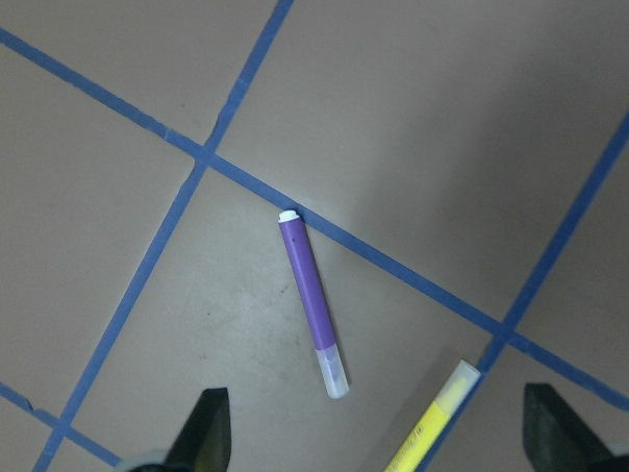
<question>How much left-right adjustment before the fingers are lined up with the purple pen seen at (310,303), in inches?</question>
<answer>Maybe 1.2in to the left.</answer>
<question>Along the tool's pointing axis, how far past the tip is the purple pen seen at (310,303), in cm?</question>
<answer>Roughly 17.4cm ahead of the tips.</answer>
